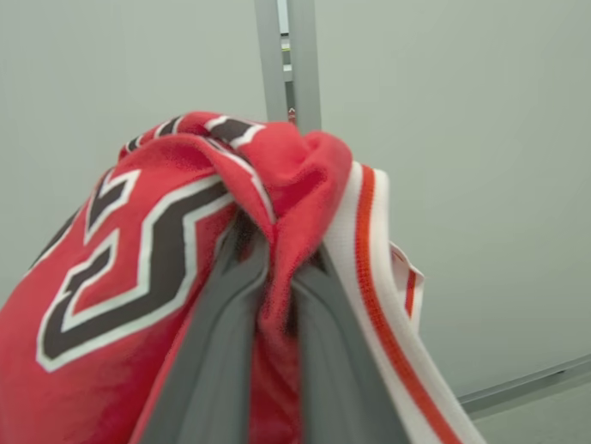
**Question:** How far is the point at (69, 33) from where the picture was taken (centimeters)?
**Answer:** Roughly 47.7 cm

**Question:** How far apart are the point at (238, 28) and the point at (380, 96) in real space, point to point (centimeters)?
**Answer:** Roughly 23.0 cm

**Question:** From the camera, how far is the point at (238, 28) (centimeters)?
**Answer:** Roughly 53.7 cm

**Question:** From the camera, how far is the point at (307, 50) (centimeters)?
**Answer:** Roughly 57.1 cm

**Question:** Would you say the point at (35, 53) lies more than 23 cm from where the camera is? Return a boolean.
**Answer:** True

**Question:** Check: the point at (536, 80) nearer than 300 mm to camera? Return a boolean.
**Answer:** False

